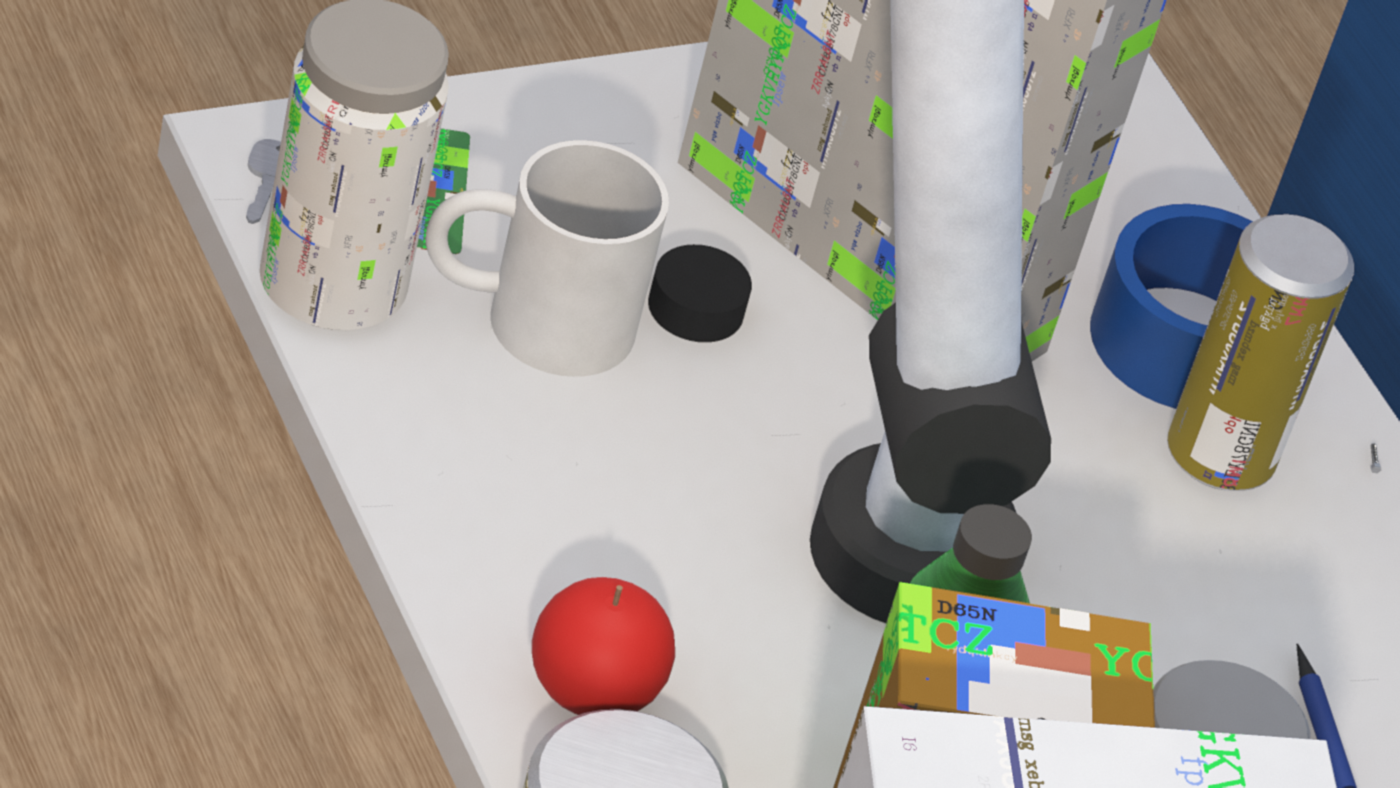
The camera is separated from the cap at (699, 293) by 2.14 m.
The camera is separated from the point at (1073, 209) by 2.11 m.
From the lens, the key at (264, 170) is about 2.17 m away.
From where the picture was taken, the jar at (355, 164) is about 2.03 m away.
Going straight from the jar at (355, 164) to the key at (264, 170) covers 0.15 m.
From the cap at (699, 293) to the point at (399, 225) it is 0.16 m.
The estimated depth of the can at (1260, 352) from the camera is 2.08 m.
